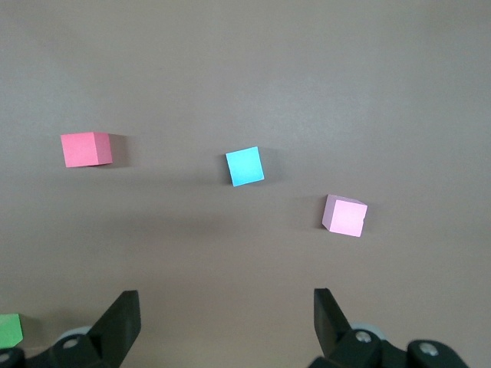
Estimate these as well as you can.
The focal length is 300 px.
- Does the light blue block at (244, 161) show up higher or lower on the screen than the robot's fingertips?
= higher
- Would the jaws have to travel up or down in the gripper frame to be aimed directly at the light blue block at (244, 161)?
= up
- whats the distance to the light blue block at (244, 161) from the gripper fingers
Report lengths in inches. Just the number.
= 15.0
